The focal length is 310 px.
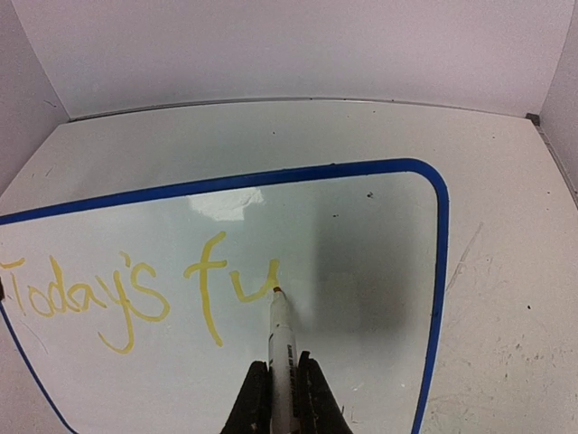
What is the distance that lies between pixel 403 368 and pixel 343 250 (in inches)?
3.18

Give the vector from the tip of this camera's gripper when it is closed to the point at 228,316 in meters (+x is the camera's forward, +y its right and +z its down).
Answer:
(0.052, -0.029, -0.003)

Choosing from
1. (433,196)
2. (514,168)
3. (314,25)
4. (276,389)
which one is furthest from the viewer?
(314,25)

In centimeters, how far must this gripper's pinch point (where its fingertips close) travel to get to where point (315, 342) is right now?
5.6

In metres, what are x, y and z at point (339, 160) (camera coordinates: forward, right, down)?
(0.417, 0.078, -0.079)

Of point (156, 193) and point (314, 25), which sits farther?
point (314, 25)

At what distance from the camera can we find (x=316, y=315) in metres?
0.14

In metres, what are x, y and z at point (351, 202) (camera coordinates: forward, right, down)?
(0.126, 0.029, -0.006)

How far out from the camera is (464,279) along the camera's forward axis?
280 mm

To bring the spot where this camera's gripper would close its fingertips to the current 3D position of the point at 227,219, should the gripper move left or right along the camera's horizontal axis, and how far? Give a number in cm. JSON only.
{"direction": "left", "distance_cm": 2.6}

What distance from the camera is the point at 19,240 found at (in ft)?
0.48

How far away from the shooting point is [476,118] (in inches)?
17.41

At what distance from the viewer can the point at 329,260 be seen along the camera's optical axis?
13.4cm

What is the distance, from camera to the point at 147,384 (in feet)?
0.55

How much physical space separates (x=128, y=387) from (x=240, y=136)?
1.309 ft

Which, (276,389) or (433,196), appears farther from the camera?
(433,196)

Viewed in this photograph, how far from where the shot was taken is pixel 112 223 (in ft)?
0.45

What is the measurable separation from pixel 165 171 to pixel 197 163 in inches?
2.11

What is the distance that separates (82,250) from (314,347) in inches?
5.20

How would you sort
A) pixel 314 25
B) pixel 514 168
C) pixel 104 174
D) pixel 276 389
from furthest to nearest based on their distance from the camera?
pixel 104 174
pixel 314 25
pixel 514 168
pixel 276 389

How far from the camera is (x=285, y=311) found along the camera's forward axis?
0.13m

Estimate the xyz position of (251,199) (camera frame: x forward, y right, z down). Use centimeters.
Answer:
(12.9, -1.3, -0.8)

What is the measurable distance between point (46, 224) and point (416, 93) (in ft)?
1.88

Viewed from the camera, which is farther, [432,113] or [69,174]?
[69,174]

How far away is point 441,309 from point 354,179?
0.264 ft

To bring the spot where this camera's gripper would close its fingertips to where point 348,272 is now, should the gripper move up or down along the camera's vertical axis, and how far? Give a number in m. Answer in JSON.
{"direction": "up", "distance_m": 0.027}

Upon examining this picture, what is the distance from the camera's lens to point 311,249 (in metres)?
0.13
